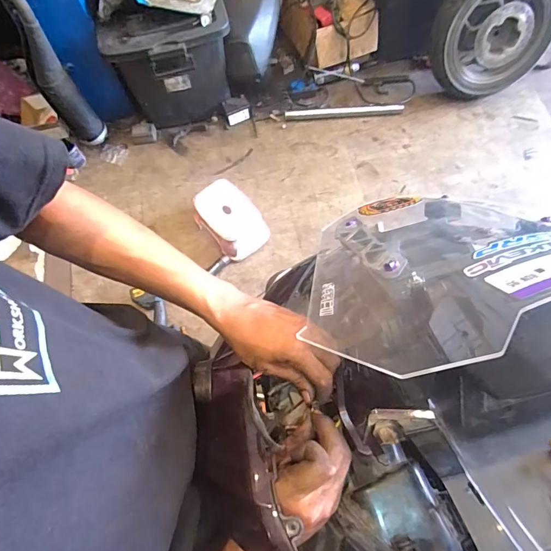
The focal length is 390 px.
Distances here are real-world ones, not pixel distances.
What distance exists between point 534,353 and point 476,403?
0.09m

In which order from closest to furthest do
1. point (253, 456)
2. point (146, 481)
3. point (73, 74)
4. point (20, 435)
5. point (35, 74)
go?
point (20, 435), point (146, 481), point (253, 456), point (35, 74), point (73, 74)

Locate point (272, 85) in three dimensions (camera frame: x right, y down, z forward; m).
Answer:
(-0.015, -0.879, 1.819)

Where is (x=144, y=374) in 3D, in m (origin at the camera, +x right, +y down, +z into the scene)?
(-0.104, 0.079, 0.305)

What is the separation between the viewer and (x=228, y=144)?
1.83 meters

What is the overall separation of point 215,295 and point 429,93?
6.114ft

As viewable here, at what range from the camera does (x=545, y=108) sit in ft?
6.00

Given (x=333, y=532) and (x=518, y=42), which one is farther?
(x=518, y=42)

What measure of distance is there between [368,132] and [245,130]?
0.57 metres

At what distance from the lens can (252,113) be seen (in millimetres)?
1861

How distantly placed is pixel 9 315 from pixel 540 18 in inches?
81.15

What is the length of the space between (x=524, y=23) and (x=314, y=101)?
869mm

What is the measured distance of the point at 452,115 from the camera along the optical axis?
179.7 centimetres

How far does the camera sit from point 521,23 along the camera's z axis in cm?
155.7

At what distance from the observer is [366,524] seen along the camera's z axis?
13.24 inches

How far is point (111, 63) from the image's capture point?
161.1 cm

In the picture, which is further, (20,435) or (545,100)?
(545,100)

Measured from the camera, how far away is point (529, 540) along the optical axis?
0.27 metres

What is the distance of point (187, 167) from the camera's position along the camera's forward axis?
179.3cm

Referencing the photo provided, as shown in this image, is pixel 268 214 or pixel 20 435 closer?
pixel 20 435

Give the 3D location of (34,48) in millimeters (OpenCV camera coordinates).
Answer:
(-891, -837, 1438)

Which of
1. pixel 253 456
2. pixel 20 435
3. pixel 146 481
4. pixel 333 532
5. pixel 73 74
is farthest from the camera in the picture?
pixel 73 74

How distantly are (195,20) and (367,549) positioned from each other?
1.74 meters
